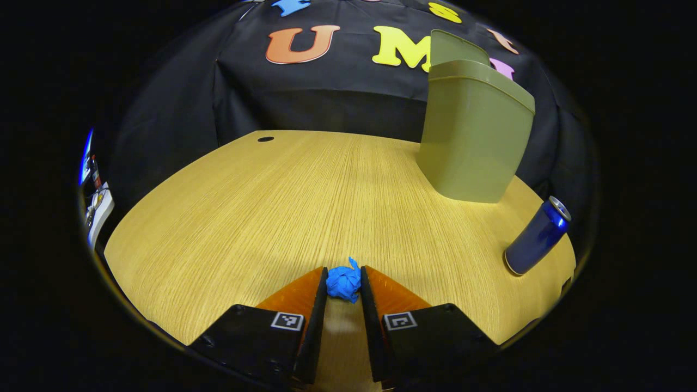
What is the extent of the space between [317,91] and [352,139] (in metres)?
0.25

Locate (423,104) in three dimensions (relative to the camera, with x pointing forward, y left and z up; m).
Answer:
(0.502, -0.284, 0.402)

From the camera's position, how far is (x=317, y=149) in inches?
15.86

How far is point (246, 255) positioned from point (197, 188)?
0.21 m

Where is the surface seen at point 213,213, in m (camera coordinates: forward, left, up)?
(0.191, 0.185, -0.020)

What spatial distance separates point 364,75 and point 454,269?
66.6 centimetres

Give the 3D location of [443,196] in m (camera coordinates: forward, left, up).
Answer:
(0.269, -0.169, 0.009)

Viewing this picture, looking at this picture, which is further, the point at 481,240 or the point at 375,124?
the point at 375,124

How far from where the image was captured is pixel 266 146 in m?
0.41

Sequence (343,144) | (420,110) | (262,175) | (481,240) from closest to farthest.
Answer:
(481,240) → (262,175) → (343,144) → (420,110)

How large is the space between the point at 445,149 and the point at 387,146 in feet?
0.82

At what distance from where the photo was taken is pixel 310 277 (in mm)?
125

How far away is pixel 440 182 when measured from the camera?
26.8cm

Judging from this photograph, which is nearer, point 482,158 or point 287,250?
point 287,250

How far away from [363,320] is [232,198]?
0.24 metres

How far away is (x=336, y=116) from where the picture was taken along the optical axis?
0.56 meters

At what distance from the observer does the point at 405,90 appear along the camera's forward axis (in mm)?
482

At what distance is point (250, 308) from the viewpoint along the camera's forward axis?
6.6 cm

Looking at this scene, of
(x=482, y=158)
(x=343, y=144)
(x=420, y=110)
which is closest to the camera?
(x=482, y=158)

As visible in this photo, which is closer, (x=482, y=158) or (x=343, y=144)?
(x=482, y=158)

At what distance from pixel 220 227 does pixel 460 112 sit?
373 millimetres

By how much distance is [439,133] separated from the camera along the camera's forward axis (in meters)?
0.25

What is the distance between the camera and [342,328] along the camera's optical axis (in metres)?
0.10
